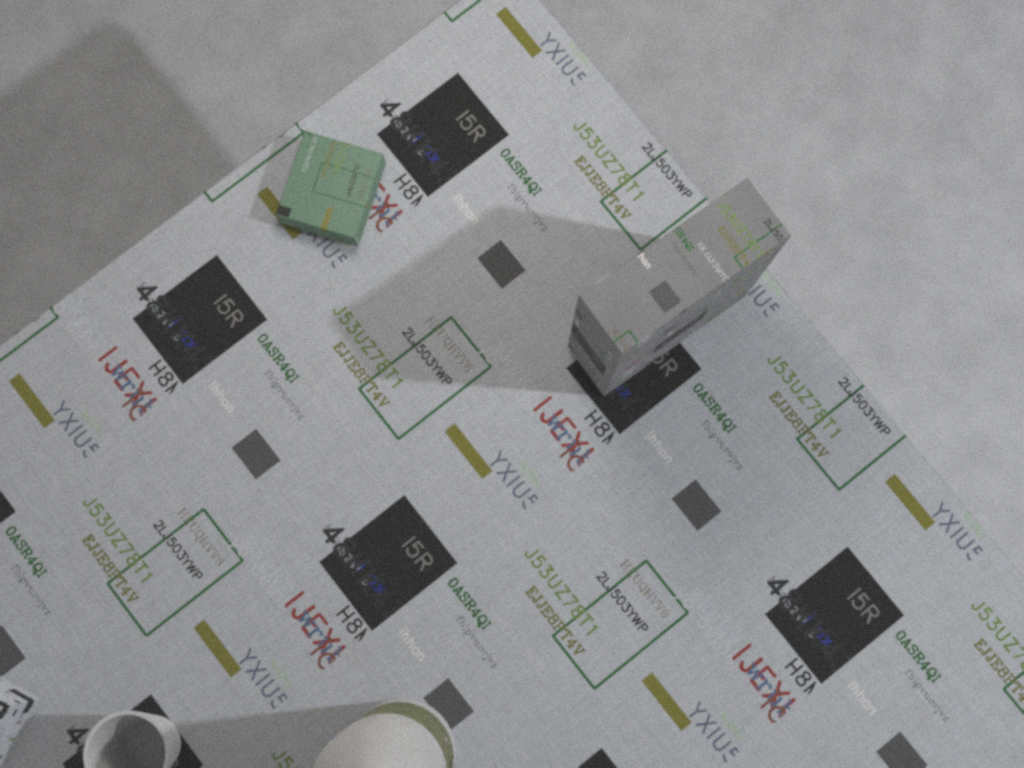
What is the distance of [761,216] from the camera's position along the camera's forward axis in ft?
3.392

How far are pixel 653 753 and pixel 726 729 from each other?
0.063m

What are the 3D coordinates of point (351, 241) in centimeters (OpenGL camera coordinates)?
(-13.8, 12.2, -123.5)

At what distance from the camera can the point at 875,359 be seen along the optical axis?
1871 mm

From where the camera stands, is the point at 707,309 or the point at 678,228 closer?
the point at 678,228

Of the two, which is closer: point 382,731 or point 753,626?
point 382,731

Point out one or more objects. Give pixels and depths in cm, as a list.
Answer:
- cup (132,742): 118.1 cm

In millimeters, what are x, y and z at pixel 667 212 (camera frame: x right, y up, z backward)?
(135, 149, -1250)

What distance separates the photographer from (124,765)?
1161 millimetres

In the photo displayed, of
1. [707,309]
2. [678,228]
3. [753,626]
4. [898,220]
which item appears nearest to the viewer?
[678,228]

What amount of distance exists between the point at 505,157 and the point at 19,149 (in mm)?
931

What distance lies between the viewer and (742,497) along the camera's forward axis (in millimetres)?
1214

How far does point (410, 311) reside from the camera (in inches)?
48.74

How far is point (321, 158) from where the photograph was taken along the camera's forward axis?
4.031ft

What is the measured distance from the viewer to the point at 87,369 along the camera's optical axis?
1.231 metres

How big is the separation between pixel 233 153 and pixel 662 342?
963 millimetres

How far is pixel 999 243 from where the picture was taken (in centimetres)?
189.3

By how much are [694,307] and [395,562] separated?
0.347m
